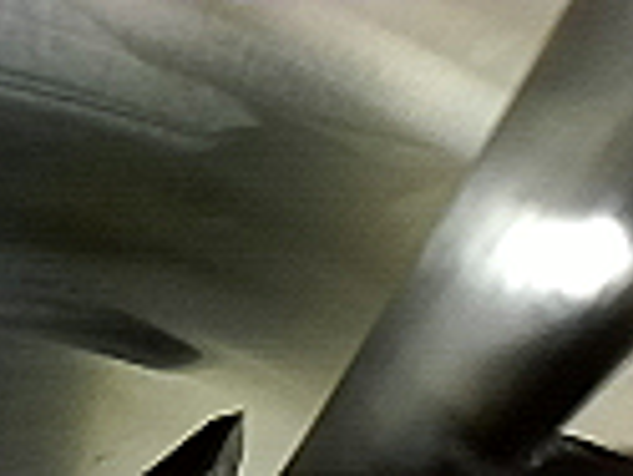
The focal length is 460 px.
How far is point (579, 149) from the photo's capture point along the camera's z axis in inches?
2.68

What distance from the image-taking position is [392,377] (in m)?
0.085

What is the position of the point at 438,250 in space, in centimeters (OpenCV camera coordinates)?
(2.2, 0.2, 8.1)

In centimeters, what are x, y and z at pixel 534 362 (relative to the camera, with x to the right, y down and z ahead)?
(3.5, 2.0, 7.3)

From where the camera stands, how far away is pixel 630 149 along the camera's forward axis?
0.212 ft

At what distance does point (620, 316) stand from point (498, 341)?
18 mm

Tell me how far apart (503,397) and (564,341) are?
0.046ft

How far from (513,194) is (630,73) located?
0.077 feet

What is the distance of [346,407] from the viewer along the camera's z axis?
0.302ft

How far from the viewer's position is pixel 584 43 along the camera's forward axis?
0.239 feet

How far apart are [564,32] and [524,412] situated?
0.220ft

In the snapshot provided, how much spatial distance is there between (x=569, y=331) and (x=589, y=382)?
13mm

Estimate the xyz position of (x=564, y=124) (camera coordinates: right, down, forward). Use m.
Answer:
(0.038, -0.018, 0.070)

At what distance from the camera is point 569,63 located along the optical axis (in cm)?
7.4

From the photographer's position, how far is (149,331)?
0.466 ft

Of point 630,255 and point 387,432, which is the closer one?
point 630,255

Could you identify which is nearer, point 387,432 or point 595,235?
point 595,235

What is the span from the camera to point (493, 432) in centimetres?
8.0

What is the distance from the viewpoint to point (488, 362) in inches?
2.98
